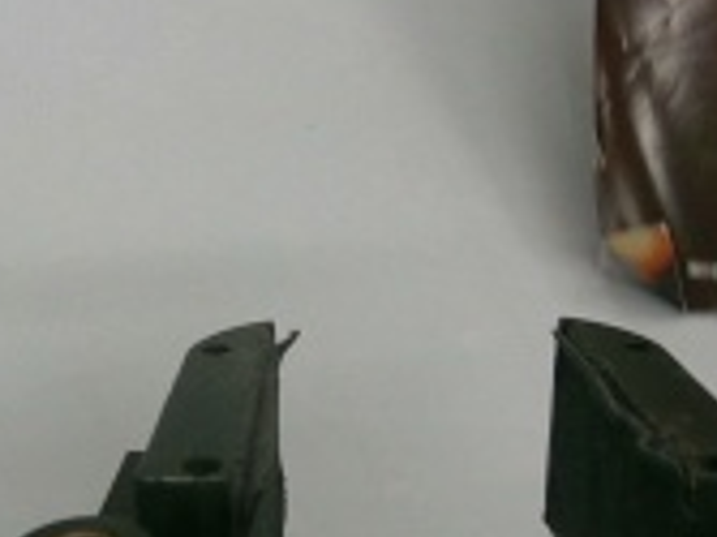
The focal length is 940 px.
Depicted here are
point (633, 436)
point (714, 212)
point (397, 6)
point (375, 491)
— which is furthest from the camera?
point (397, 6)

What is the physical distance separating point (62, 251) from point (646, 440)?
0.13 meters

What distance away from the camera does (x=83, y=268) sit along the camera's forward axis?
0.588 ft

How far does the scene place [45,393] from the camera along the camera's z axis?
0.16 meters

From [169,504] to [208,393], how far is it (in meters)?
0.02

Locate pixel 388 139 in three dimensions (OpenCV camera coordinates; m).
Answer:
(0.007, -0.030, 0.221)

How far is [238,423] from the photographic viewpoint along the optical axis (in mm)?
81

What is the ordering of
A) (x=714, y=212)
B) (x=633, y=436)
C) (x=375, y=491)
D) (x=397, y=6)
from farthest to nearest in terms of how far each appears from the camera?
(x=397, y=6) > (x=714, y=212) > (x=375, y=491) > (x=633, y=436)

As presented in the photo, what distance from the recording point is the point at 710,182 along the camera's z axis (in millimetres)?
205

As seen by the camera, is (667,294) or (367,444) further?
(667,294)

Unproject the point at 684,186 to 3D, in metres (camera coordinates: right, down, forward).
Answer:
(0.071, -0.018, 0.206)

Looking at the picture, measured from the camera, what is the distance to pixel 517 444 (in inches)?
6.91

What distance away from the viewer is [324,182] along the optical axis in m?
0.21

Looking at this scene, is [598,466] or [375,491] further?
[375,491]

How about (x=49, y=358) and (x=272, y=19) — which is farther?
(x=272, y=19)

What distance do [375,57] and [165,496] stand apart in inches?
7.16

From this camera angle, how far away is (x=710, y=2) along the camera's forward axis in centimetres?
20.2

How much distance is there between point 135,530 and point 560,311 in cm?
14.3

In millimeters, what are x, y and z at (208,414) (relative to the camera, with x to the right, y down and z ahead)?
(-14, 13, 83)

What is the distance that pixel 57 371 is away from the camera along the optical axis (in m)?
0.16

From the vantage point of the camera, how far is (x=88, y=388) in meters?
0.16

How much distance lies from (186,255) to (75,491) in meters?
0.06
